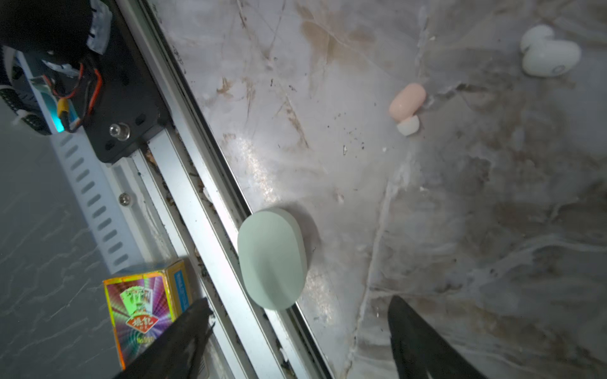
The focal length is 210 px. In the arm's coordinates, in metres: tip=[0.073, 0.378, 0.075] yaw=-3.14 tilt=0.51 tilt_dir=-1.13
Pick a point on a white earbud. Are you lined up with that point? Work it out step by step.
White earbud: pixel (551, 57)
Spot straight below the gripper: (316, 263)
Gap right in the picture ≈ 0.123 m
Gap up in the picture ≈ 0.113 m
Picture right, in the arm's axes = (cos(yaw), sin(yaw)) = (cos(-3.14), sin(-3.14)) = (-1.000, -0.002)
Picture up, in the arm's axes = (-sin(yaw), cos(yaw)) = (0.002, -1.000)
Move = gap right × picture right + gap up × picture up = 0.123 × (-1.000, -0.002) + 0.113 × (0.002, -1.000) = (-0.123, -0.113) m
Target = tip + move = (0.073, 0.378) + (-0.123, -0.113) = (-0.050, 0.265) m
Distance to move = √((-0.123)² + (-0.113)²) = 0.167 m
Lined up (within 0.02 m)? 0.167 ≥ 0.02, so no
